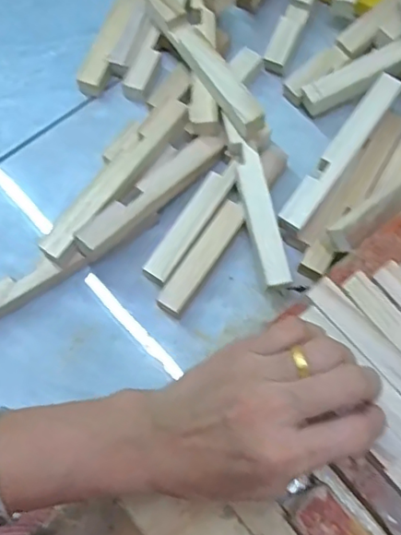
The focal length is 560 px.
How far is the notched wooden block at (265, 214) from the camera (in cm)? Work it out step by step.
Edge pixels: (241, 143), (278, 286)
True size ≈ 10.5 cm
Apparent size = √((278 - 241)² + (286 - 143)²) = 148 px
Depth = focal length × true size / apparent size = 560 × 10.5 / 148 = 39.7 cm
